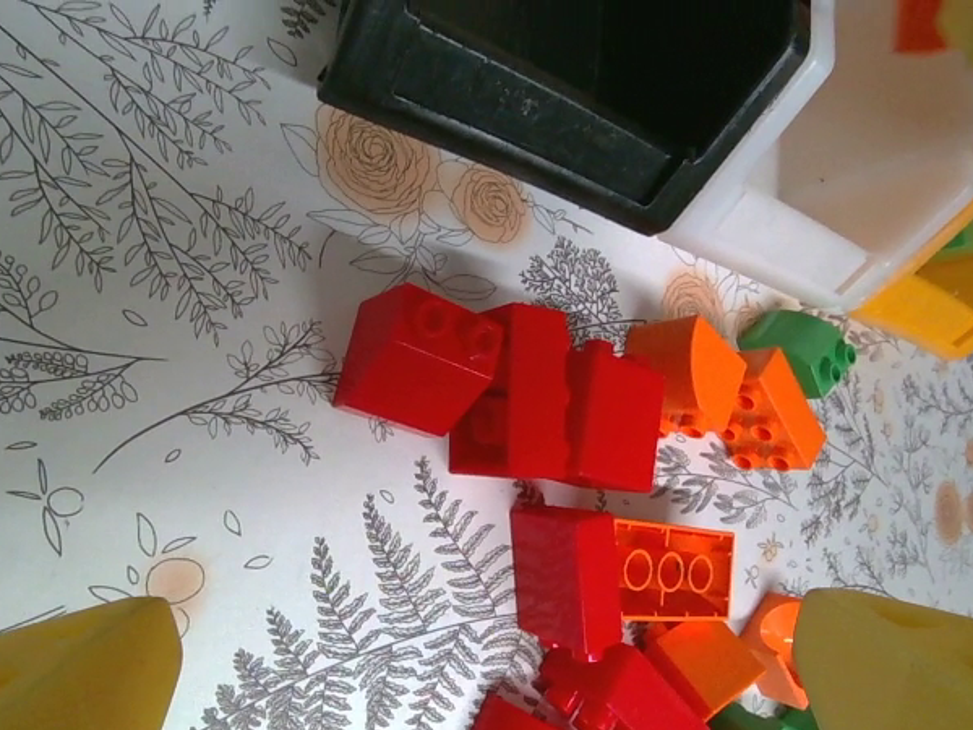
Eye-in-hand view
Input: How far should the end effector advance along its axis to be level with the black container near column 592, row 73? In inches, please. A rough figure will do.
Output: Approx. 8 inches
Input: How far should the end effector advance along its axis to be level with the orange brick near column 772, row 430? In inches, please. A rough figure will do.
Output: Approx. 6 inches
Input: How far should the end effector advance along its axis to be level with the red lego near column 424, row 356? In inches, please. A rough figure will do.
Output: Approx. 3 inches
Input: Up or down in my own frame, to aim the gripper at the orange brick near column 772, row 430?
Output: Down
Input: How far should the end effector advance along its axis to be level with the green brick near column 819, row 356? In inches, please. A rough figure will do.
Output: Approx. 7 inches
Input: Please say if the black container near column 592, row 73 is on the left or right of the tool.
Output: Right
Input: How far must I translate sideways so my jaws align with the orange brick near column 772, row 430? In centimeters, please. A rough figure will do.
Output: 11 centimeters right
